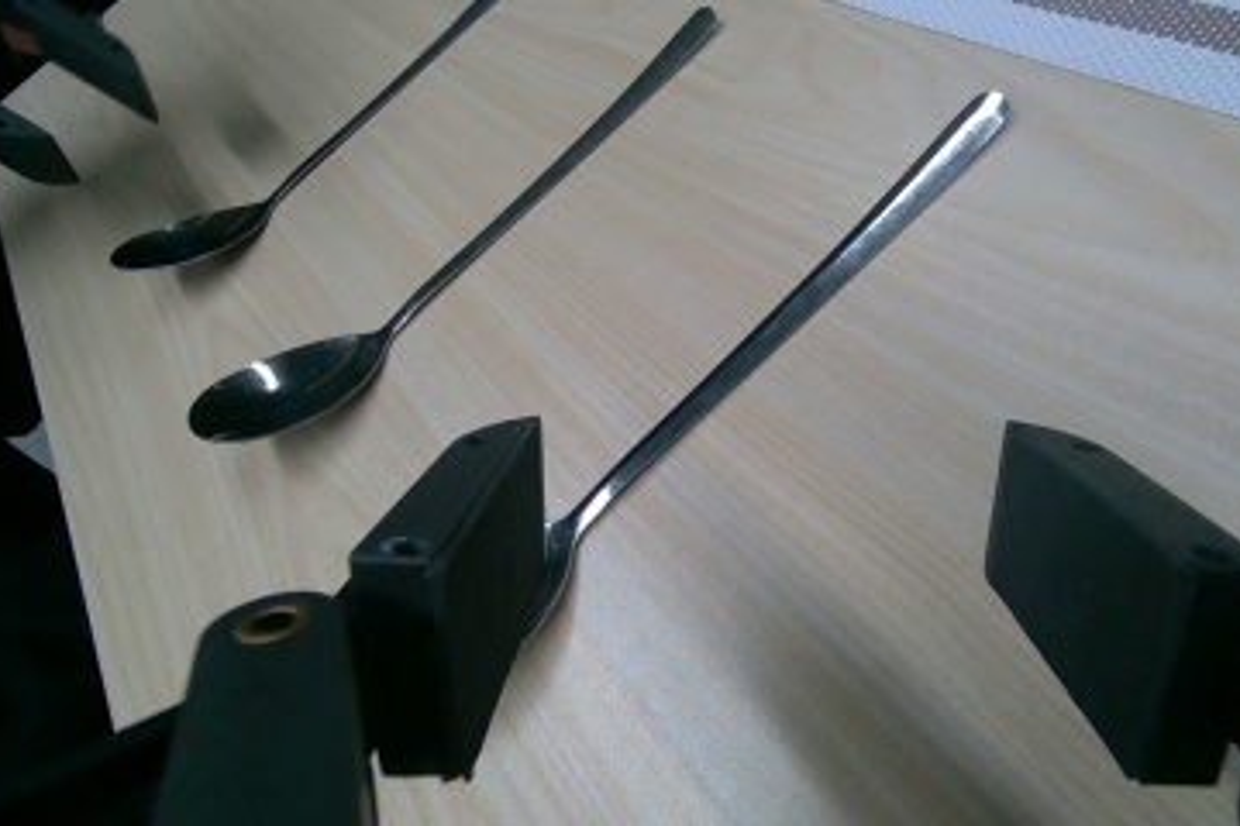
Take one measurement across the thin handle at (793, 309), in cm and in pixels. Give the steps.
True size ~ 13.2 cm
Edges: (574, 529), (1002, 101)
Size in the image = sqrt((1002 - 574)**2 + (529 - 101)**2) = 605 px
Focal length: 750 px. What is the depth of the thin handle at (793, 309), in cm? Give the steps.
Depth = focal length * true size / size in the image = 750 * 13.2 / 605 = 16.4 cm
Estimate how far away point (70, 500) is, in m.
0.234
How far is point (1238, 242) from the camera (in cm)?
13.4
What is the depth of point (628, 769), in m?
0.132
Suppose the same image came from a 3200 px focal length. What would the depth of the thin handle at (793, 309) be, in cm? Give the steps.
Depth = focal length * true size / size in the image = 3200 * 13.2 / 605 = 69.8 cm
